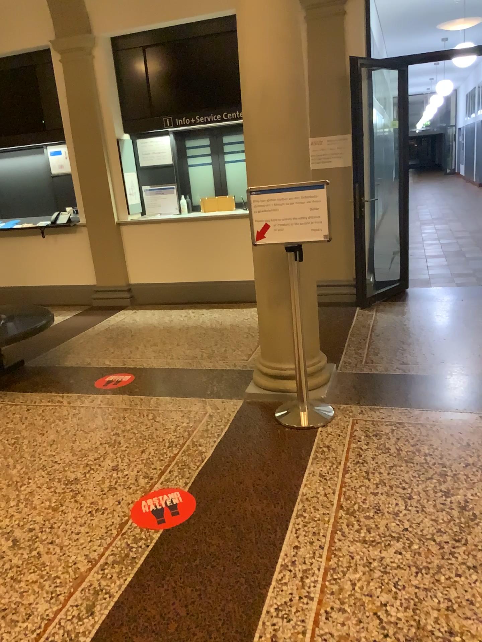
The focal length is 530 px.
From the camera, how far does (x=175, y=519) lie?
233 cm

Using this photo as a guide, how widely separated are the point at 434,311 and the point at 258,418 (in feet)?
8.18

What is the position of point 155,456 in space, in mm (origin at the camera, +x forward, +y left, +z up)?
(2891, 457, -773)

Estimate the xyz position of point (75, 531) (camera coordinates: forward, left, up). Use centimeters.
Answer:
(232, 72, -95)

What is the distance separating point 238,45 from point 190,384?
7.27 feet

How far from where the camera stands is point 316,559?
2037 mm

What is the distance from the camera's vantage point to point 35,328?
4160 millimetres

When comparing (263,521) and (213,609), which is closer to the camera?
(213,609)

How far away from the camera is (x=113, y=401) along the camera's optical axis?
3.67 m

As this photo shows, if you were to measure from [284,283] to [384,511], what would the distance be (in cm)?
147

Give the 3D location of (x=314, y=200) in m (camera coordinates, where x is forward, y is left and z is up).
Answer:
(2.81, -0.39, 0.60)

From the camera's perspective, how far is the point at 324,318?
4.95m

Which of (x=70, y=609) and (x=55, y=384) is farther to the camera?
(x=55, y=384)

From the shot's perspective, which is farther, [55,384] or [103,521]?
[55,384]

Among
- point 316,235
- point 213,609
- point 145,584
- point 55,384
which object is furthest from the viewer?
point 55,384

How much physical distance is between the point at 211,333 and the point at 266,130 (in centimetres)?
223

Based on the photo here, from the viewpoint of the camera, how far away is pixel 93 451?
3.00 metres

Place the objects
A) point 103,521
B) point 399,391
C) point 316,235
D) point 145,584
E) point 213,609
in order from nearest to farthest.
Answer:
point 213,609 < point 145,584 < point 103,521 < point 316,235 < point 399,391

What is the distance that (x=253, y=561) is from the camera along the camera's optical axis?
2.05 meters

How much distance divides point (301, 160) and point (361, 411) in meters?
1.52

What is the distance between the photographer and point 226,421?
323cm

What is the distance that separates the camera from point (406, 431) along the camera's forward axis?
9.53ft

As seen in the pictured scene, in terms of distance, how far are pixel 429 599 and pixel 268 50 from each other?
108 inches
